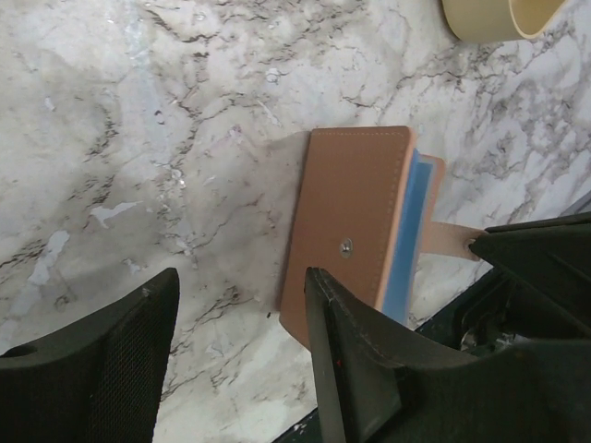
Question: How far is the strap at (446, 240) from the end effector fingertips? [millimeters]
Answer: Approx. 155 mm.

